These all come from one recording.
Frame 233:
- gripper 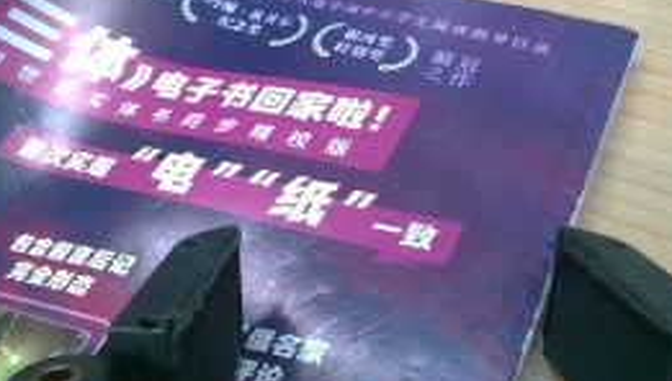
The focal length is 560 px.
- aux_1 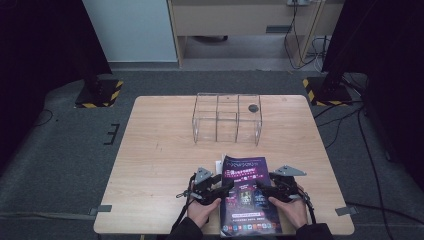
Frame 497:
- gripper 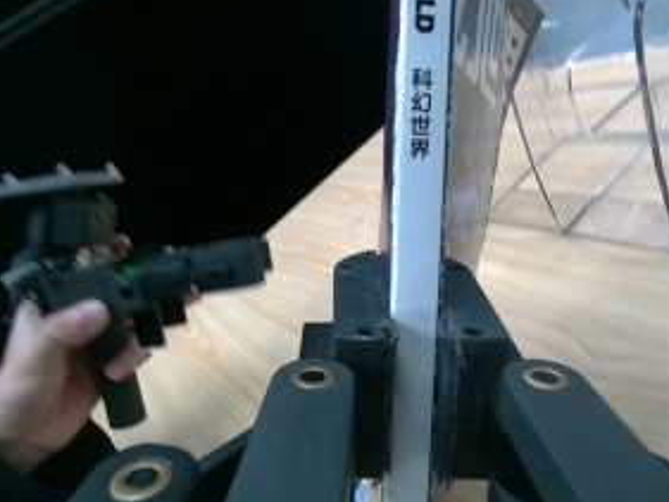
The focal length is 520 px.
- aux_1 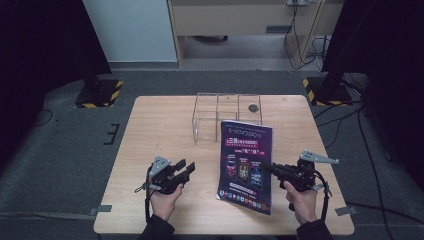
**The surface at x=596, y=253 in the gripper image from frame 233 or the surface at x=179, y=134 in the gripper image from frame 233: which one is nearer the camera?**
The surface at x=596, y=253 in the gripper image from frame 233.

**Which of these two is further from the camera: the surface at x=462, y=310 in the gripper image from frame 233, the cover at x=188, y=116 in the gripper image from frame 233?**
The cover at x=188, y=116 in the gripper image from frame 233.

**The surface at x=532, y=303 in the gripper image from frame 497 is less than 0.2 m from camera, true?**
No.

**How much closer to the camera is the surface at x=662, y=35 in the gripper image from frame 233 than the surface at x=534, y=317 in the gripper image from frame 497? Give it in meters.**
0.159 m.

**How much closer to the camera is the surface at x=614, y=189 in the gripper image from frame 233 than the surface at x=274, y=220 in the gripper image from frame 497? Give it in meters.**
1.514 m.

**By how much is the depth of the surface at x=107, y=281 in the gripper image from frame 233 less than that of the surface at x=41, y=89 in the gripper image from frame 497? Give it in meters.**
1.107 m.

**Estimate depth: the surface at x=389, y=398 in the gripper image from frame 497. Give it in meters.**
0.079 m.

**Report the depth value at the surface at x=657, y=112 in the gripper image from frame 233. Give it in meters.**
0.133 m.

